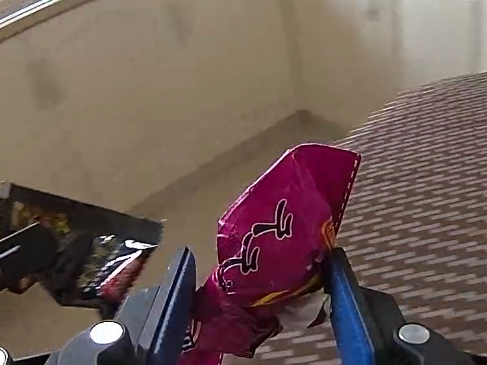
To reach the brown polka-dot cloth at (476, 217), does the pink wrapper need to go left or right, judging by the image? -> right
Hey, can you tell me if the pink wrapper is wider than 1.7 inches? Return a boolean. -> False
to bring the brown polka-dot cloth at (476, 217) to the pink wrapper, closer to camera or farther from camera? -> closer
